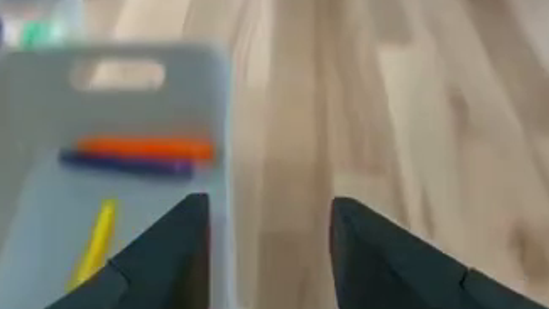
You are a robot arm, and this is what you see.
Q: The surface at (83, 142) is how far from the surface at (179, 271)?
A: Approx. 0.291 m
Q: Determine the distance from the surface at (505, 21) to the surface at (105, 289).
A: Approx. 0.505 m
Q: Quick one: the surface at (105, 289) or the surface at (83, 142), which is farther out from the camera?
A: The surface at (83, 142)
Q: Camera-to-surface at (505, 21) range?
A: Approx. 0.497 m
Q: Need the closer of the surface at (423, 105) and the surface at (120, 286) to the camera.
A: The surface at (120, 286)
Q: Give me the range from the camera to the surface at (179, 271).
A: Approx. 0.073 m
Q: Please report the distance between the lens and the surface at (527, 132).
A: Approx. 0.393 m
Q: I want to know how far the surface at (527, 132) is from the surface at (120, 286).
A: Approx. 0.381 m
